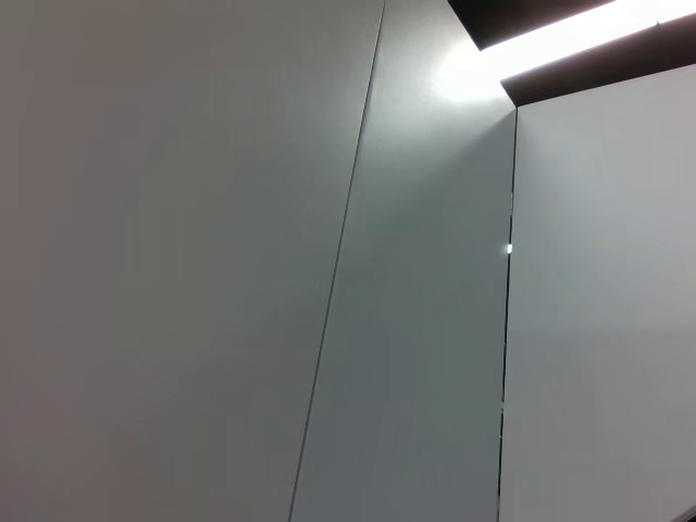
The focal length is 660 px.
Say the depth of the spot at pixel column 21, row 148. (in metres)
0.429 metres
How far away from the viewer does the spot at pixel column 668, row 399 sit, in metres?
0.828 metres
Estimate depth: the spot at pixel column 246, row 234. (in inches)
22.4 inches
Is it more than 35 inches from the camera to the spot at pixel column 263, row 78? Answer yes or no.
No
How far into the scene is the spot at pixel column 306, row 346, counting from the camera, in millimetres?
613 millimetres
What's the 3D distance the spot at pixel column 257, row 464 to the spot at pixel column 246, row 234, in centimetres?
19.3 centimetres
